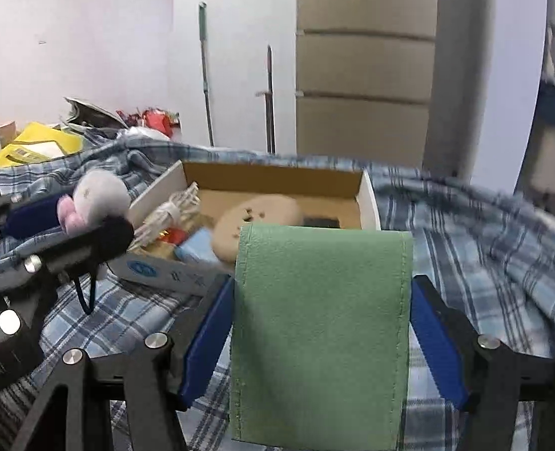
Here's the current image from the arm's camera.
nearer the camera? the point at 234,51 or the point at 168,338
The point at 168,338

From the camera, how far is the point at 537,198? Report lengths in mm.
Approx. 1378 mm

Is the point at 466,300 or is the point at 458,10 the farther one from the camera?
The point at 458,10

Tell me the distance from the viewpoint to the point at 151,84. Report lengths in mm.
Approx. 2937 mm

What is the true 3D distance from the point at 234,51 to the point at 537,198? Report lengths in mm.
Approx. 2030 mm

